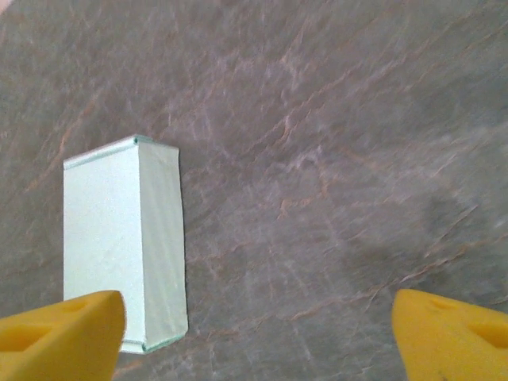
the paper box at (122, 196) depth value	23.4 cm
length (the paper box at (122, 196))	15.4 cm
